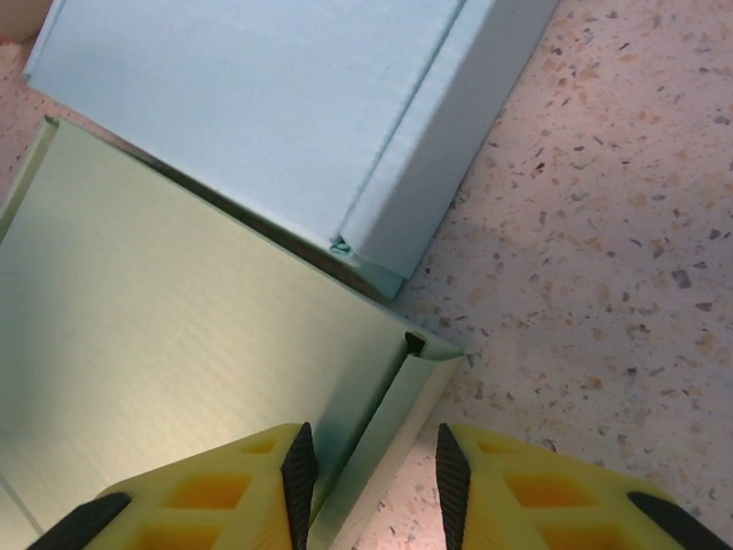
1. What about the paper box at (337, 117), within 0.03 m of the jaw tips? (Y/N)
N
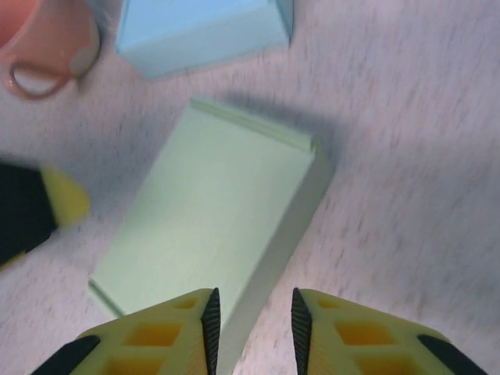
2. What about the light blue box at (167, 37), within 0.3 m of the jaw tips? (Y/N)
Y
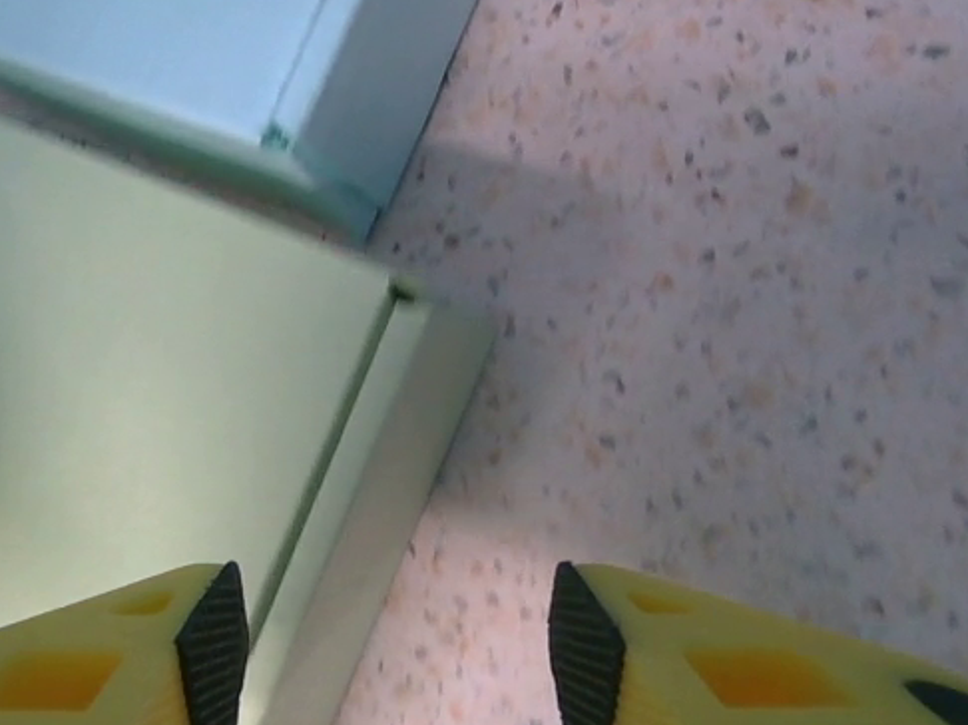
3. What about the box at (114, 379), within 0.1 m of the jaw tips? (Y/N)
Y
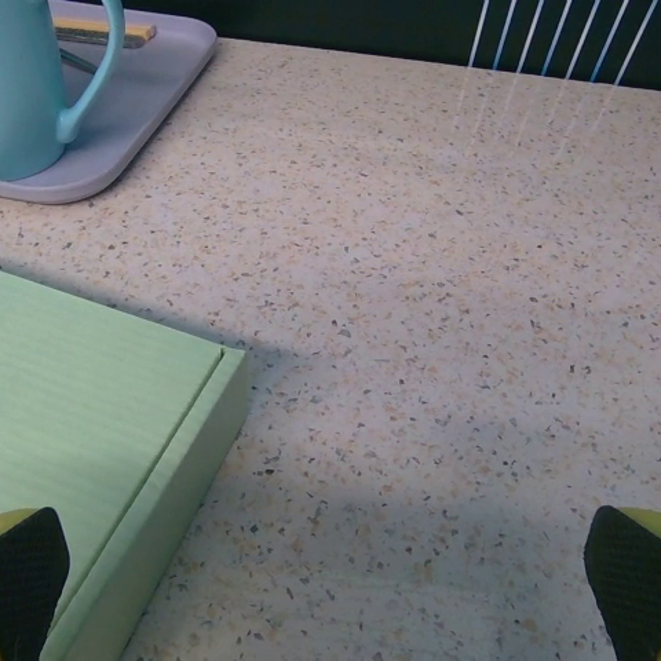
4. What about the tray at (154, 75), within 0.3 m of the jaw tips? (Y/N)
N
